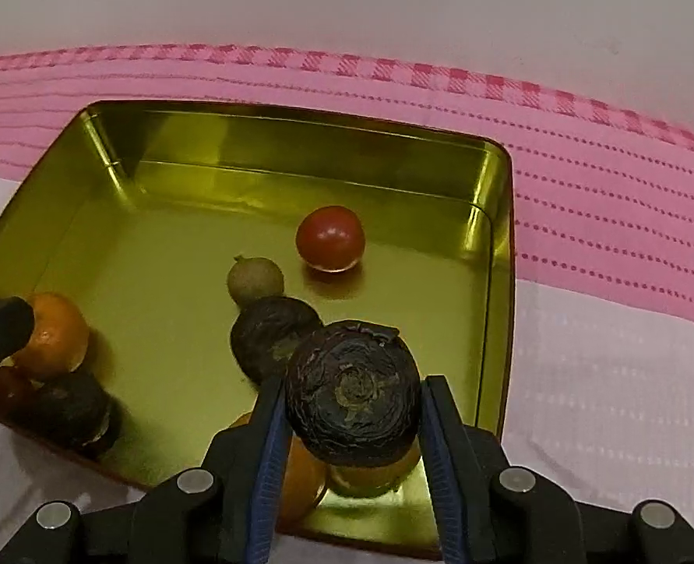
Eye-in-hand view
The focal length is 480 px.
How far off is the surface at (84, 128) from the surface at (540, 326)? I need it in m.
0.265

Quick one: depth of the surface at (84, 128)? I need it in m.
0.237

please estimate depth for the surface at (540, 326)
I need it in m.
0.211

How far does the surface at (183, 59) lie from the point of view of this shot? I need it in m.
0.328

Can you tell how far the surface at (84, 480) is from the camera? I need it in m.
0.176

